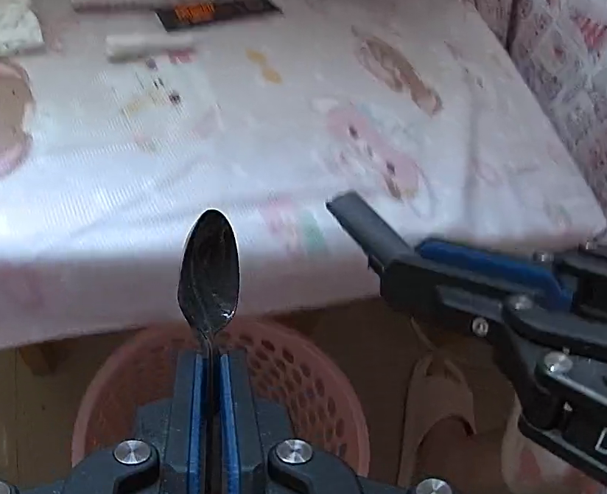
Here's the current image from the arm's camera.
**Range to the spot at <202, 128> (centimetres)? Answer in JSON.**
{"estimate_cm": 21.2}

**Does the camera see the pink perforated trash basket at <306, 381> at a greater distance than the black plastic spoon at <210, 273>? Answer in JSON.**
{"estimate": true}

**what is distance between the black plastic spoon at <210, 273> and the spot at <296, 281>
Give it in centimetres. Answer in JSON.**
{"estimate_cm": 6.7}

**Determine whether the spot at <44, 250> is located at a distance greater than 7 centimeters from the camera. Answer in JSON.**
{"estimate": true}

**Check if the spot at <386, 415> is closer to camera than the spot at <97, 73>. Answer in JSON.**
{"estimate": false}

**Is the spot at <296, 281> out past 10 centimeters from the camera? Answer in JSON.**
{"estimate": true}

